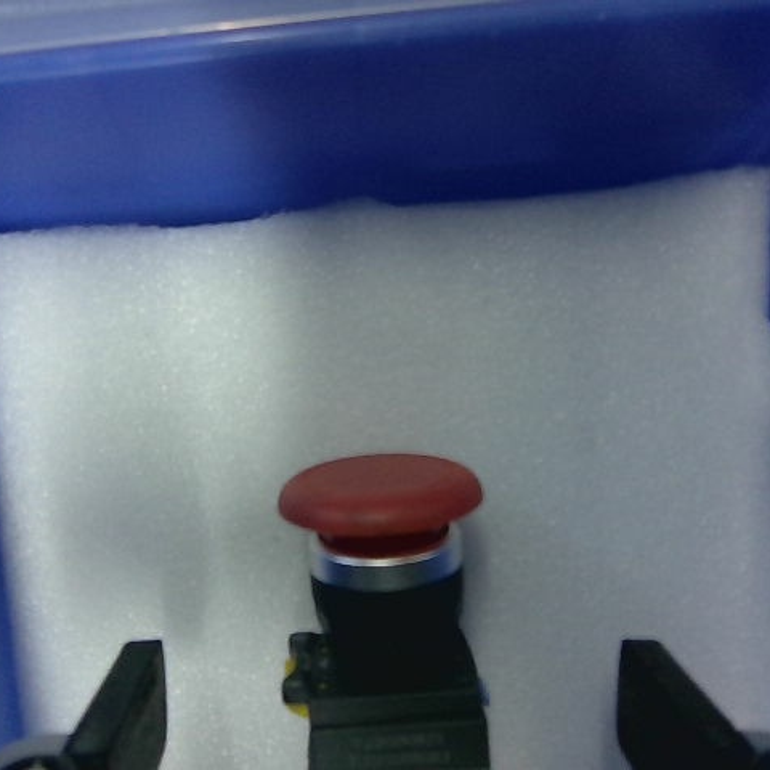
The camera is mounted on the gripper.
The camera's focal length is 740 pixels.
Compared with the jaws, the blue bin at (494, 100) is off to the right.
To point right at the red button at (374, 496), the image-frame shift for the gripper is up.
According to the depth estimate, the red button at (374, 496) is 13 centimeters from the camera.
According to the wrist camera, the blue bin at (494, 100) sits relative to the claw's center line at 11 centimeters up.
